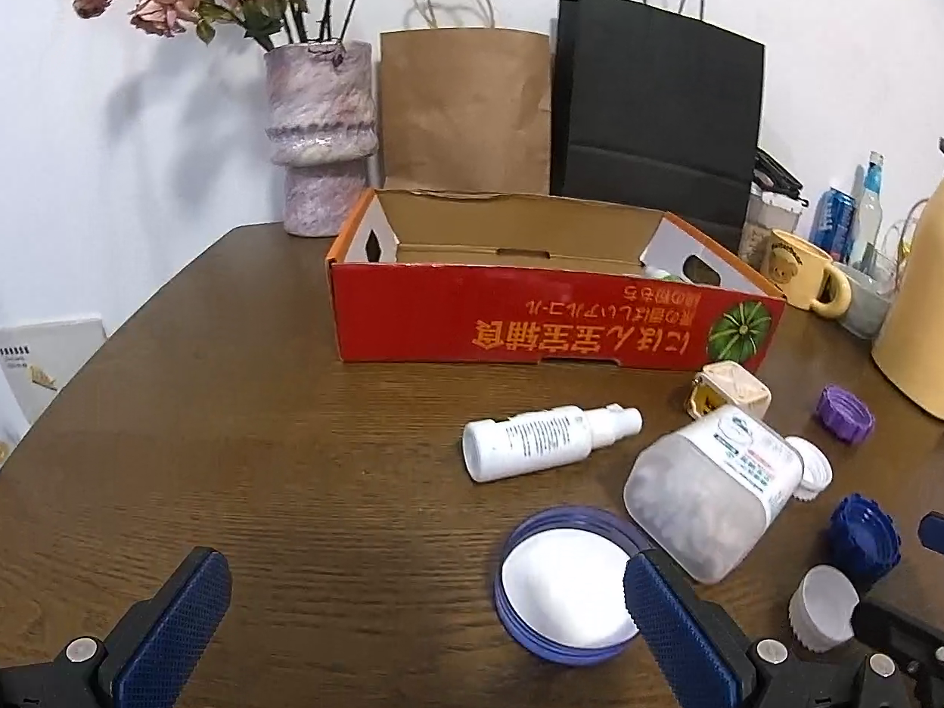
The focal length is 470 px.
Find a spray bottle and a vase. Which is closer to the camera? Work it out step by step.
Spray bottle: pixel (543, 439), depth ~ 21.0 cm
Vase: pixel (320, 138), depth ~ 43.2 cm
Depths: 21.0 < 43.2
Closer: spray bottle
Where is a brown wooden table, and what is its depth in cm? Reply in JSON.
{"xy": [293, 404], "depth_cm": 26.9}
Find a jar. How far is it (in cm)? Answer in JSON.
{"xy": [709, 494], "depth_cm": 16.2}
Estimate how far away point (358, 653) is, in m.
0.15
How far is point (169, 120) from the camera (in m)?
0.50
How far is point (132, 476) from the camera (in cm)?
21.8
